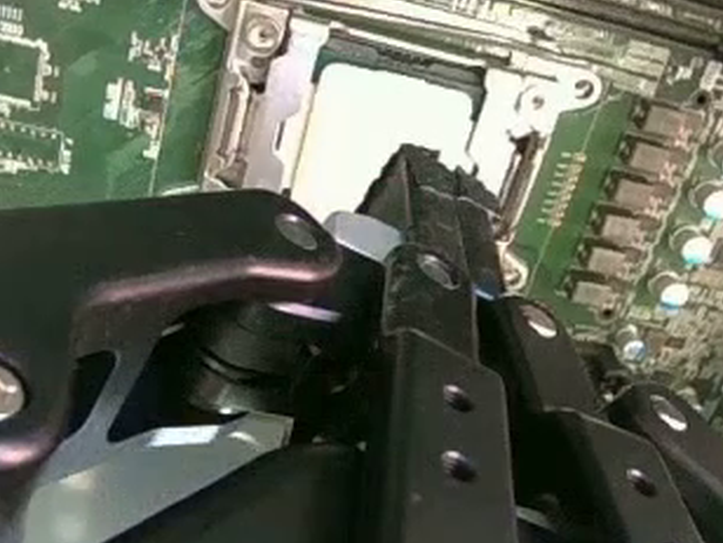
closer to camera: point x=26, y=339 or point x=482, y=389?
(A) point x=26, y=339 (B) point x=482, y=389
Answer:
A
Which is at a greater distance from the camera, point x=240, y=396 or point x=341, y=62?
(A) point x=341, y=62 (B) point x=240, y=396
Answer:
A
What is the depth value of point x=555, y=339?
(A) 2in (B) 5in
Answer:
B
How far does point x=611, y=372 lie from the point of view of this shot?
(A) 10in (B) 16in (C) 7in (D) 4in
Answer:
A
